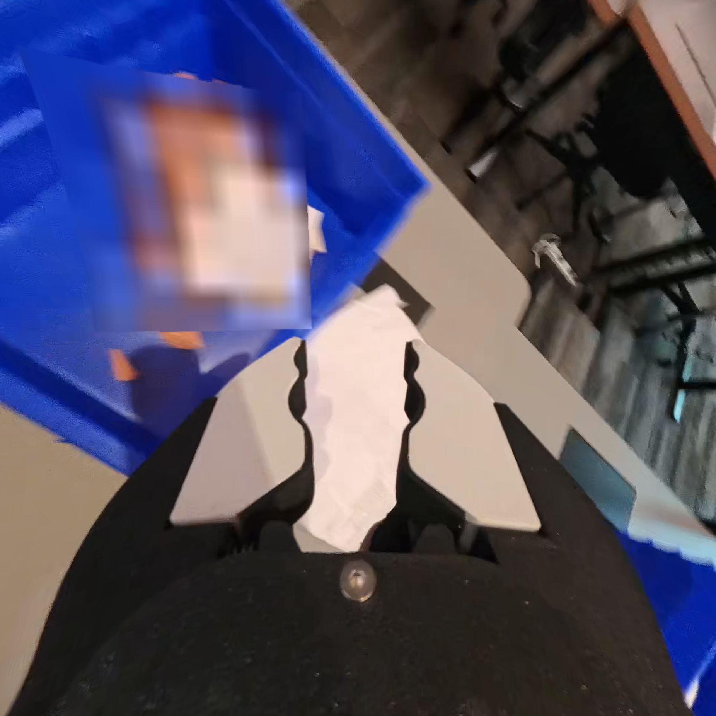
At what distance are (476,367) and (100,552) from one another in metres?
0.386

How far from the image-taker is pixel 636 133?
4.329 feet

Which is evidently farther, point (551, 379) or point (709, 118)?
point (709, 118)

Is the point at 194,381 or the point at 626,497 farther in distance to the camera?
the point at 626,497

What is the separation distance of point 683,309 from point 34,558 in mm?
3106

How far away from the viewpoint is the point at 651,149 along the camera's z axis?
4.399 feet

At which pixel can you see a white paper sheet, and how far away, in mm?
[356,424], 299 mm

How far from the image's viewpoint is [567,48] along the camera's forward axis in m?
1.979

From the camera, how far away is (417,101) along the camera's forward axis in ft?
4.877

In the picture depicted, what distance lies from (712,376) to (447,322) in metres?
3.520

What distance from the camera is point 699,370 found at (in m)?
2.456

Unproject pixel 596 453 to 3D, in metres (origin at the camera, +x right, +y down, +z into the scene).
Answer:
(0.460, 0.183, 0.596)

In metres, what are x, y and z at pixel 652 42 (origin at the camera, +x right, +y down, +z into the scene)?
(0.838, -0.897, 0.892)

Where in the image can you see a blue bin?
(67, 231)

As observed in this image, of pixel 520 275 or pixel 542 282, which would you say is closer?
pixel 520 275

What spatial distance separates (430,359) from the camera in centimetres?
11.3

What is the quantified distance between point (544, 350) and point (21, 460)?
196.5 centimetres

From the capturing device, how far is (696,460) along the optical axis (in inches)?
91.41

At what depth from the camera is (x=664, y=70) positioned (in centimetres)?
92.2
